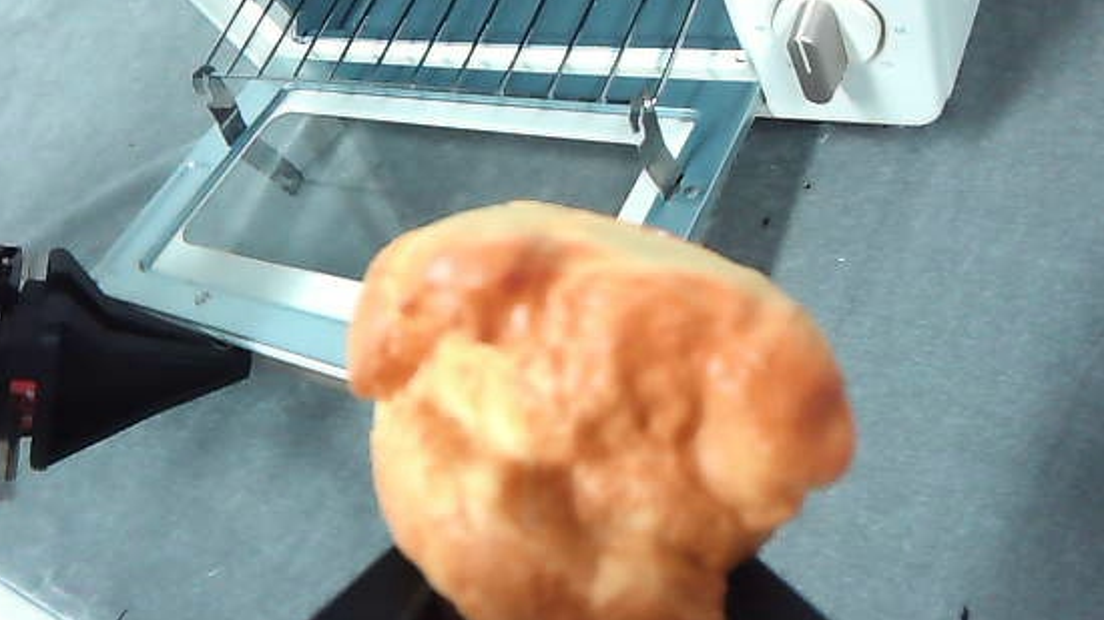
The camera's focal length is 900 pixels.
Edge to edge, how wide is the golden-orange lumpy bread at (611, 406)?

1.8 in

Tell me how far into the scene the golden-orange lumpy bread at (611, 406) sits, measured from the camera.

3.2 in

